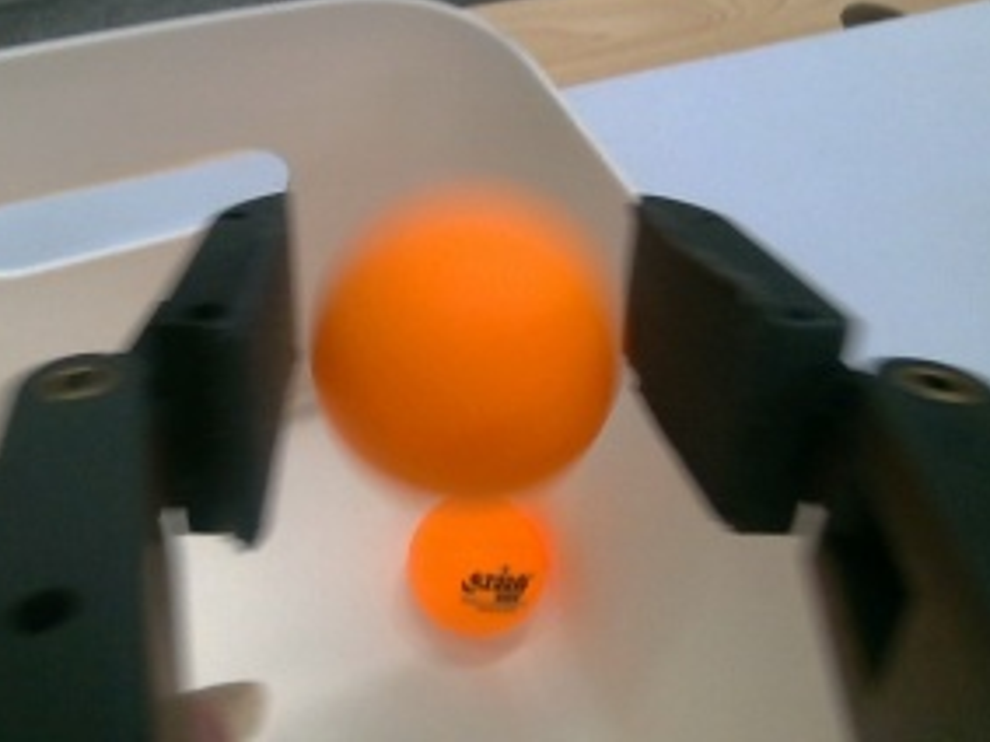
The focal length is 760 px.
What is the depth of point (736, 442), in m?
0.085
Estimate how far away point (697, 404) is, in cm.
9.0
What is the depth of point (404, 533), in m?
0.244
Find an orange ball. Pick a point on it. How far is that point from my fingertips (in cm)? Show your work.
Where the fingertips would meet: at (445, 289), depth ≈ 10.8 cm
Orange ball: at (477, 551), depth ≈ 21.8 cm
Forward = object depth − fingertip depth = 21.8 − 10.8 = 11.0 cm
Right of the fingertips ≈ 1.4 cm
Down from the fingertips ≈ 7.0 cm
Distance = √(forward² + right² + down²) = √(11.0² + 1.4² + 7.0²) = 13.1 cm
